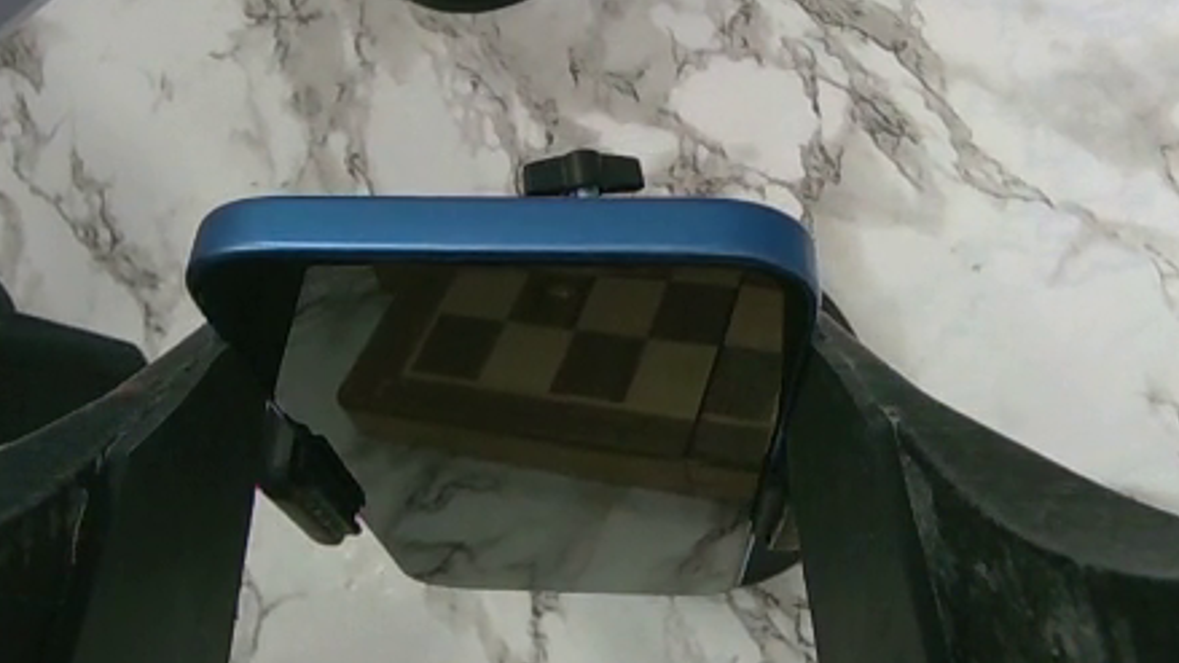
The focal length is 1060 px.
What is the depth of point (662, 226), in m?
0.110
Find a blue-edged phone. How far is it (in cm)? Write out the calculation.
Position in the image: (600, 374)
Opposite edges: (275, 395), (790, 395)
Apparent size = 790 - 275 = 515 px
Actual size ≈ 6.9 cm
Distance from the camera = focal length * actual size / apparent size = 1060 * 6.9 / 515 = 14.2 cm
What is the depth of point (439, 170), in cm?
40.7
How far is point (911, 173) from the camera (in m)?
0.360
